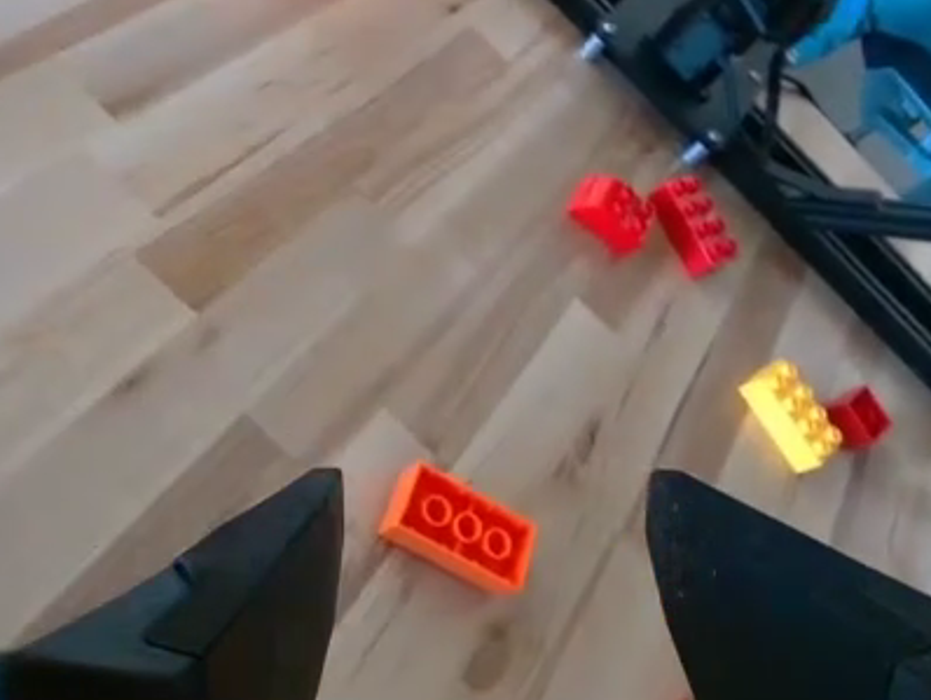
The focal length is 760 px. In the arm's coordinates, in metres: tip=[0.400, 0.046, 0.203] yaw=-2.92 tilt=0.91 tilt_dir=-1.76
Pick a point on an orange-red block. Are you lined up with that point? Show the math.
Orange-red block: at (454, 525)
Spot straight below the gripper: (206, 661)
Gap right in the picture ≈ 0.093 m
Gap up in the picture ≈ 0.057 m
Picture right, in the arm's axes = (cos(yaw), sin(yaw)) = (cos(-2.92), sin(-2.92)) = (-0.976, -0.220)
Picture up, in the arm's axes = (-sin(yaw), cos(yaw)) = (0.220, -0.976)
Move = gap right × picture right + gap up × picture up = 0.093 × (-0.976, -0.220) + 0.057 × (0.220, -0.976) = (-0.078, -0.076) m
New position = tip + move = (0.400, 0.046) + (-0.078, -0.076) = (0.322, -0.030) m
Distance to move = √((-0.078)² + (-0.076)²) = 0.109 m
Lined up (within 0.02 m)? 0.109 ≥ 0.02, so no
